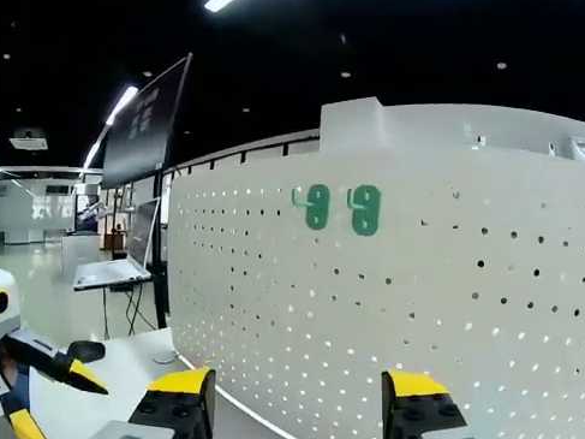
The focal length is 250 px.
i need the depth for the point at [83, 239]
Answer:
Approximately 3088 millimeters.
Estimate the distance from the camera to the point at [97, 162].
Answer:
Estimated at 4394 millimeters.
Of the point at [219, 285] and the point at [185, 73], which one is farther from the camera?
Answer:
The point at [185, 73] is the farther one.
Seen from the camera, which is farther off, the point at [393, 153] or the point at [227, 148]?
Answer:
The point at [227, 148], by depth.
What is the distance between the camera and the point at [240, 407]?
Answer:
318 millimeters.
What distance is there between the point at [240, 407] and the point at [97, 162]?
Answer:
Looks like 6136 millimeters.
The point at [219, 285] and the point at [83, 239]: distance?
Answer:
Roughly 4272 millimeters in a straight line.
